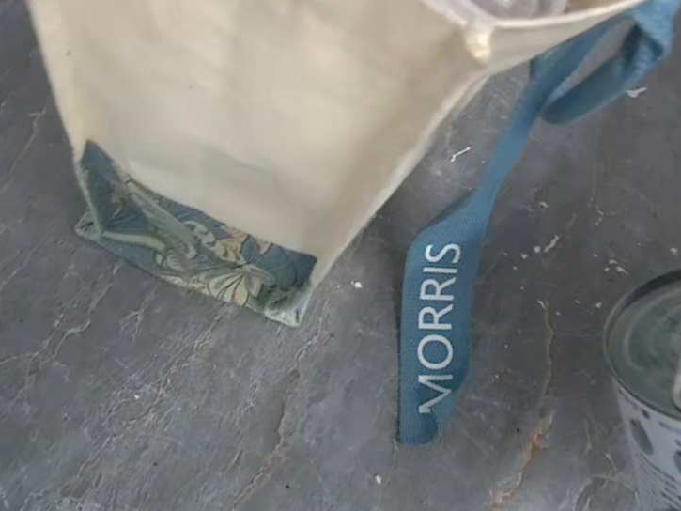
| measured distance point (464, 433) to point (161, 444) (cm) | 15.3 |
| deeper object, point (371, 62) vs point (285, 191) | point (285, 191) |
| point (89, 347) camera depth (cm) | 32.6 |
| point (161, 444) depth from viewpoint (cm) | 31.9 |
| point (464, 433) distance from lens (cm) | 33.8 |
